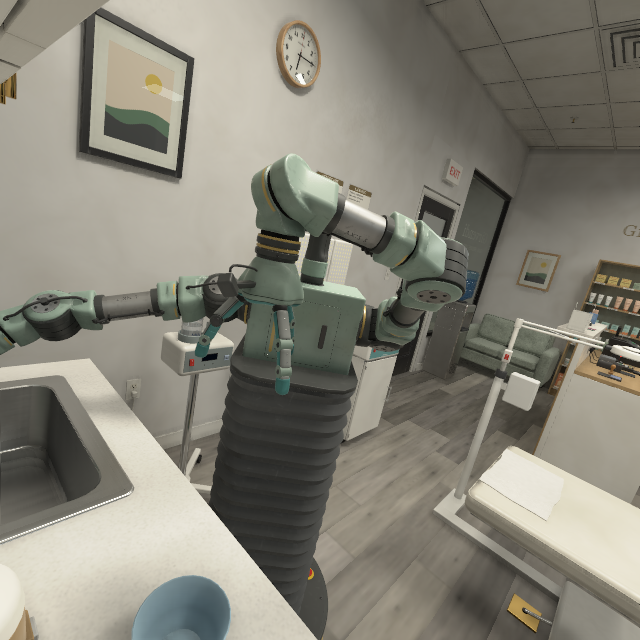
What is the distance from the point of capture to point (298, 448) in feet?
2.759

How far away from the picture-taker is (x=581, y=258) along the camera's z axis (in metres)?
4.699

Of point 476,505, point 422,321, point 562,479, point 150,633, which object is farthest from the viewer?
point 422,321

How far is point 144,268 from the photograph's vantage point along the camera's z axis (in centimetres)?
174.3

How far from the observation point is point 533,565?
1.866 metres

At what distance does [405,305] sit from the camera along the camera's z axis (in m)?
0.653

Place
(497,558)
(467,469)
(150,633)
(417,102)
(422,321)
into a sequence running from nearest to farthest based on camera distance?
1. (150,633)
2. (497,558)
3. (467,469)
4. (417,102)
5. (422,321)

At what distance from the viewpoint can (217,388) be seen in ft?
7.572

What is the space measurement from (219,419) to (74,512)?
1858 mm

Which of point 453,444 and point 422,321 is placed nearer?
point 453,444

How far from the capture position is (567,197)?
477.5cm

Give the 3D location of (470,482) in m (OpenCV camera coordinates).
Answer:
(1.047, 1.130, 2.463)

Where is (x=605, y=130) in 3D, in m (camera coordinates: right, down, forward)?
(3.208, -2.129, 3.979)

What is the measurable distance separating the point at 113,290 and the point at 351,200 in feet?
5.726

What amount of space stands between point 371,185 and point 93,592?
280.8 centimetres

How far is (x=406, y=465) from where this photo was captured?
98.45 inches

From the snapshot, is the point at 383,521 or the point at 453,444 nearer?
the point at 383,521

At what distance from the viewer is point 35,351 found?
1.524 metres

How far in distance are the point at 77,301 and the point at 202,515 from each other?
1.746 ft

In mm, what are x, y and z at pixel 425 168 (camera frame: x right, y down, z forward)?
(974, -1399, 3270)

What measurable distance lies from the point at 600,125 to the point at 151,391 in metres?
5.120

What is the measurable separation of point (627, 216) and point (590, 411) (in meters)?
3.197

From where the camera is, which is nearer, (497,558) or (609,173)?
(497,558)
